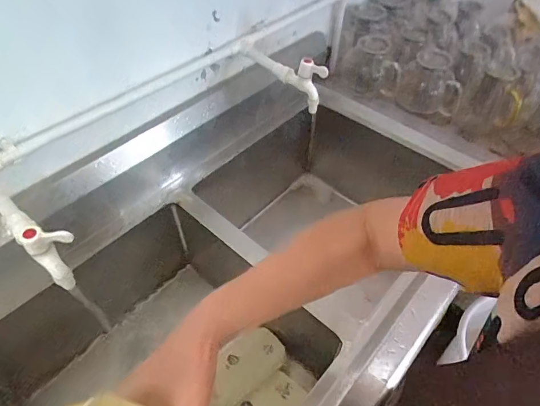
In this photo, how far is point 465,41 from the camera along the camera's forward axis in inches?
37.83

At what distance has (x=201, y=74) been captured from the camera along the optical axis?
0.796 metres

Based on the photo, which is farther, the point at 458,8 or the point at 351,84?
the point at 351,84

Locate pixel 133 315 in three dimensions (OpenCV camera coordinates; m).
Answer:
(-0.289, 0.238, 0.793)

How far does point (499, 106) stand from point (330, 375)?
26.47 inches

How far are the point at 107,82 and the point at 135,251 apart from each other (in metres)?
0.679

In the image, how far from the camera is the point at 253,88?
96.3 cm

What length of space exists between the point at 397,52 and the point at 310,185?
1.436ft

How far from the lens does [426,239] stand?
0.969ft

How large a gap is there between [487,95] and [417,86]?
0.515 feet

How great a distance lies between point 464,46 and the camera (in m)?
0.968

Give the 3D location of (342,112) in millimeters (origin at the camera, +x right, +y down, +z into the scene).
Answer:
(193, -240, 997)

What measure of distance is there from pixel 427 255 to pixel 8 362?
0.753 meters

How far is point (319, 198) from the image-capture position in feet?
3.727

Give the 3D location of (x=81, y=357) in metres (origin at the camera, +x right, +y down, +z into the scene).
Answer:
(-0.376, 0.308, 0.748)

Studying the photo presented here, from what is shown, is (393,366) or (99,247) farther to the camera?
(99,247)

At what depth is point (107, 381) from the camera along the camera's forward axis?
0.764 metres

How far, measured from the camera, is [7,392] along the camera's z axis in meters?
0.674

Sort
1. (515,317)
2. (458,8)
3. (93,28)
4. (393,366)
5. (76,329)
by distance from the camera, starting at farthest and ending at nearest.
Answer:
(93,28) > (458,8) > (76,329) > (393,366) > (515,317)

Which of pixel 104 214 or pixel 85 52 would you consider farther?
pixel 85 52

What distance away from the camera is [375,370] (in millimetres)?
563

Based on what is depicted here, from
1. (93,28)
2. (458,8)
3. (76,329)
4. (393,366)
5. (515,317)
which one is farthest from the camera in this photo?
(93,28)

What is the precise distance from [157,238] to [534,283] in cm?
71.4
